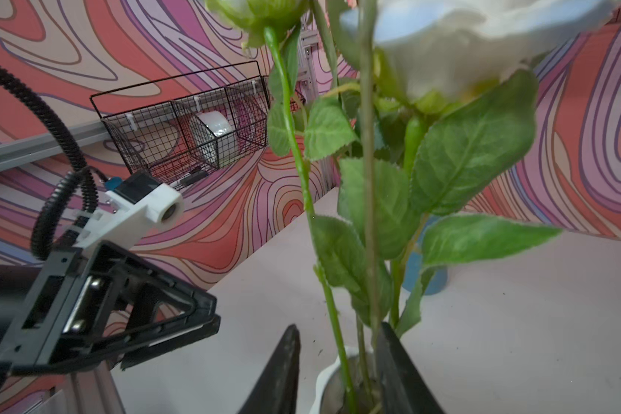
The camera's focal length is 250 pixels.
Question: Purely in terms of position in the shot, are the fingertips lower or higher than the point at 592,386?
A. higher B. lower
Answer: A.

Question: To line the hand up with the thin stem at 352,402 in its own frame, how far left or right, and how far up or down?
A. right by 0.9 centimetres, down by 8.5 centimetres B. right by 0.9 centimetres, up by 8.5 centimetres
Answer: A.

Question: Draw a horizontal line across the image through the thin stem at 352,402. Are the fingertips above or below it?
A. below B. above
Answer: B.

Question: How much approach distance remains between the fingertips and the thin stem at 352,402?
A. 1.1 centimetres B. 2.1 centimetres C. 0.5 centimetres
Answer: B.

